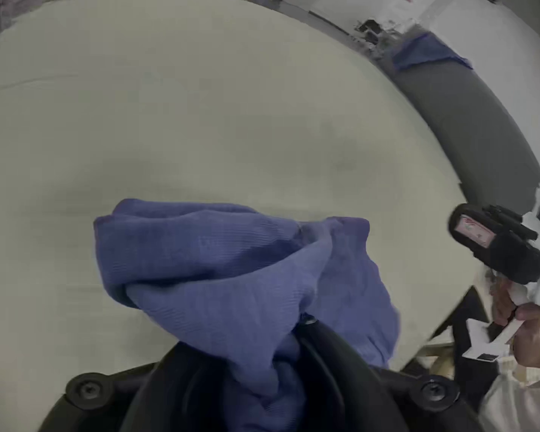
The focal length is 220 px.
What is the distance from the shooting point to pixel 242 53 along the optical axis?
1.217 feet

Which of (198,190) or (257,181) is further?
(257,181)

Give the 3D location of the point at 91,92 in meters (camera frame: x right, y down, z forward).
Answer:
(-0.233, -0.162, 0.186)

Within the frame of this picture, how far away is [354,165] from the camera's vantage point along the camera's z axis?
358 mm

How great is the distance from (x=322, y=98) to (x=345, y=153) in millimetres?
164

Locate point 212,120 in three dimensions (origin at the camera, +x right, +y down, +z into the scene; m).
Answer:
(-0.073, -0.123, 0.253)

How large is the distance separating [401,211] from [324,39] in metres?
0.99

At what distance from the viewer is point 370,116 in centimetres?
51.9

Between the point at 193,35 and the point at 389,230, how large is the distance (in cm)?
54.7

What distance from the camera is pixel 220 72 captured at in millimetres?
307

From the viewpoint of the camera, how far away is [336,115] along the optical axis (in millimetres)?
416

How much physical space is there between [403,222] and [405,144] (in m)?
0.37

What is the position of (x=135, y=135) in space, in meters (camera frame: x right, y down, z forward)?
(-0.147, -0.088, 0.196)

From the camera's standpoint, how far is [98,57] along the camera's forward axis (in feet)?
0.68

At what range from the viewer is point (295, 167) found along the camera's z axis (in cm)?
28.2

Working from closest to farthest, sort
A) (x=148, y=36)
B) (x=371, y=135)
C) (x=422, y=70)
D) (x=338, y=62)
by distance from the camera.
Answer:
(x=148, y=36) < (x=371, y=135) < (x=338, y=62) < (x=422, y=70)

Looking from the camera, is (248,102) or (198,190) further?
(248,102)

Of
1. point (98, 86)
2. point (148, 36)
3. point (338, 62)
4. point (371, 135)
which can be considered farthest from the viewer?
point (338, 62)

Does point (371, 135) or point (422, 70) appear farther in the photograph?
point (422, 70)

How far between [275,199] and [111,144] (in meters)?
0.19

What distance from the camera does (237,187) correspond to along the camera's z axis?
0.747 ft

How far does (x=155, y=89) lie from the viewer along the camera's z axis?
23.3cm

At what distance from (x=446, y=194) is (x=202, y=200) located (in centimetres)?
83.4
